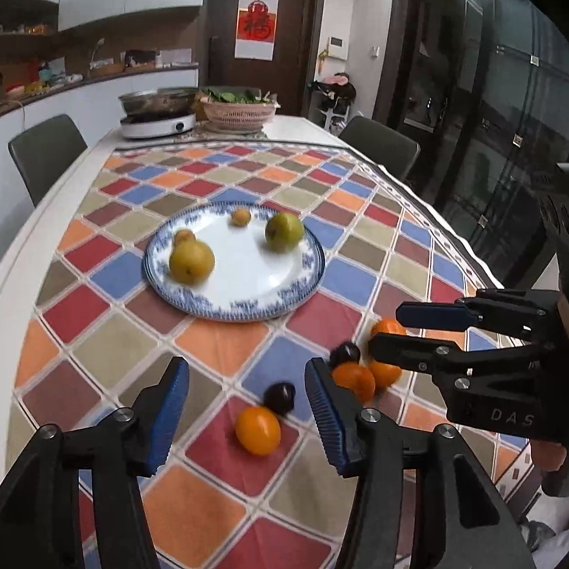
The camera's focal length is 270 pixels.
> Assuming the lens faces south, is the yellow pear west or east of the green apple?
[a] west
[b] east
b
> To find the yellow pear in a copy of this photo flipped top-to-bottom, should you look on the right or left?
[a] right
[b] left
b
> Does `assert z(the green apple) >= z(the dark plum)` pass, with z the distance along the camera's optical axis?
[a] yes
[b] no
a
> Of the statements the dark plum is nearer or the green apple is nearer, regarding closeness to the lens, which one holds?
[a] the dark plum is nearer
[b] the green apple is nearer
a
